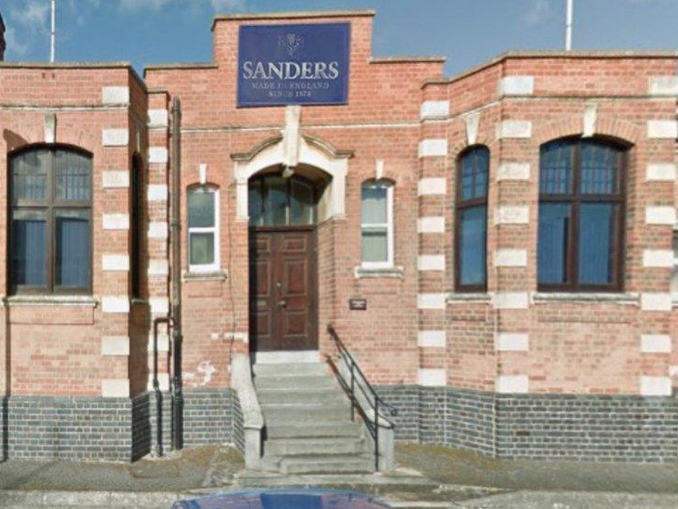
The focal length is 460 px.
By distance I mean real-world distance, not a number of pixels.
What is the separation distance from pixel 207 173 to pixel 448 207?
13.8 ft

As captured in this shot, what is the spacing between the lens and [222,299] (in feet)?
25.9

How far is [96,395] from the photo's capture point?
682 centimetres

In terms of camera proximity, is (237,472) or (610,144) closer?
(237,472)

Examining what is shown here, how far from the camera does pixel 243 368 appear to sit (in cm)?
759

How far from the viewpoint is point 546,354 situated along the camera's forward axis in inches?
291

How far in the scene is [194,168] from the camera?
7.89 meters

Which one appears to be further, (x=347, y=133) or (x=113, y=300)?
(x=347, y=133)

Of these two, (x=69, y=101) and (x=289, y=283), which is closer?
(x=69, y=101)

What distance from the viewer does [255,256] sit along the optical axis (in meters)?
8.47

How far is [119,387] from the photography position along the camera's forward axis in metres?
6.86

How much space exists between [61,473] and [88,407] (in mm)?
925

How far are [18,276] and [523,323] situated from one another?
25.9 ft

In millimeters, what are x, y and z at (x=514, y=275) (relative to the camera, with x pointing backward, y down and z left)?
(-7365, 329, -2693)

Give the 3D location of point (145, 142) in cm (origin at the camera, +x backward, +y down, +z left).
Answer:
(-761, -189, 326)

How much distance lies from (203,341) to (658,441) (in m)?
7.31

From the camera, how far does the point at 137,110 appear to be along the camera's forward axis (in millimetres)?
7321

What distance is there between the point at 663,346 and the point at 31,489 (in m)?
9.21

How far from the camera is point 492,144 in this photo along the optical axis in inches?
296

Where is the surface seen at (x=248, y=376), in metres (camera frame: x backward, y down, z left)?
(-7.48, 2.00, 1.48)

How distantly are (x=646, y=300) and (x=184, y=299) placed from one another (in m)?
7.39
